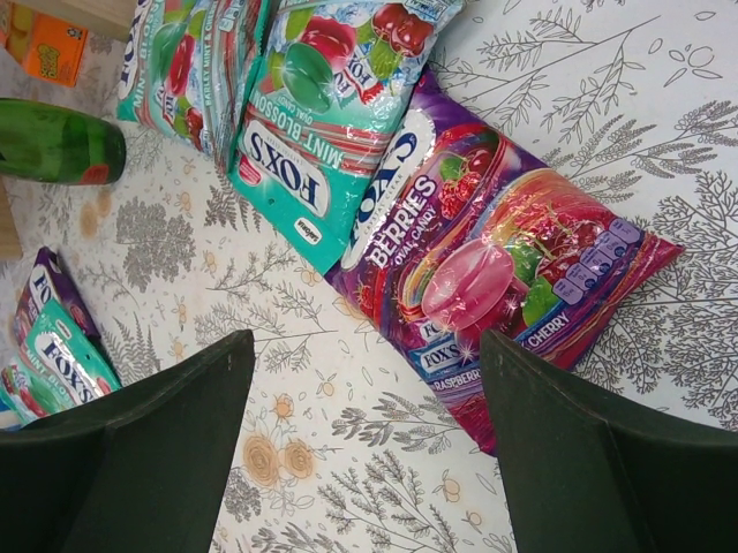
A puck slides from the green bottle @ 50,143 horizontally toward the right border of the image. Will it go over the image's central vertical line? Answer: Yes.
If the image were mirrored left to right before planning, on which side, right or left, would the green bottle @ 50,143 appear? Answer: Right.
